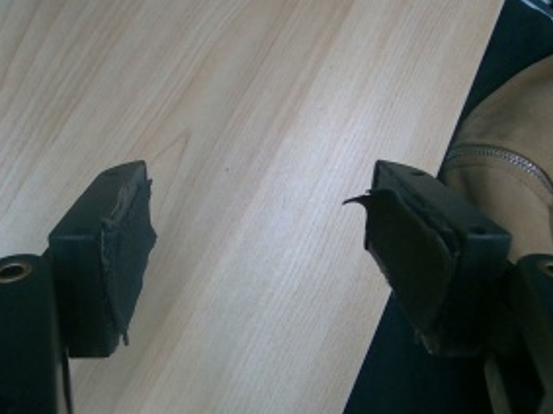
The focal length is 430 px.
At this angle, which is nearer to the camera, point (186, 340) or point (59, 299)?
point (59, 299)

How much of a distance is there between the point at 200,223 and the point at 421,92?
0.471ft

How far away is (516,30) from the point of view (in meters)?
0.38

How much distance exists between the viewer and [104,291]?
0.07m

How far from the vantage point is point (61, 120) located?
18.0cm

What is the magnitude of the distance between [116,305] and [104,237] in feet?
0.04

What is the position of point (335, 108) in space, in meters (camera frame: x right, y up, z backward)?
(0.030, 0.051, -0.223)

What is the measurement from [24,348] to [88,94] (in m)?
0.16

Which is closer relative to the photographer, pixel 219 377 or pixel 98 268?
pixel 98 268

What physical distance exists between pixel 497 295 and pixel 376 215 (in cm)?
3.4

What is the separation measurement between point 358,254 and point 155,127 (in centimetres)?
11.6

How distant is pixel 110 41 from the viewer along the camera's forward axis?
19.2 cm

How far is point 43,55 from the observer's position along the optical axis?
182 millimetres

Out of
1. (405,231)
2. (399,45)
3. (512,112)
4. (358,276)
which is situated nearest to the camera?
(405,231)

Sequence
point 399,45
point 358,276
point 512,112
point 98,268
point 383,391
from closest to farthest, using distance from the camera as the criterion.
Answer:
point 98,268 → point 358,276 → point 399,45 → point 383,391 → point 512,112

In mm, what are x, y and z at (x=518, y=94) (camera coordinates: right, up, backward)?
(176, 82, -328)

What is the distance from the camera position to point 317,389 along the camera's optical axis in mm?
198

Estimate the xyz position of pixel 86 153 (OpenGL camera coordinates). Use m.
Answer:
(-0.085, 0.024, -0.182)

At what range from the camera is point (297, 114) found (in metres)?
0.22

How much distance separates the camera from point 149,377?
176 millimetres

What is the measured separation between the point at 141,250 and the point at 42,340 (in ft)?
0.14

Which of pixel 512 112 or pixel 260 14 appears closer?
pixel 260 14

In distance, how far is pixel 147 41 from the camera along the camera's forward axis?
198 millimetres
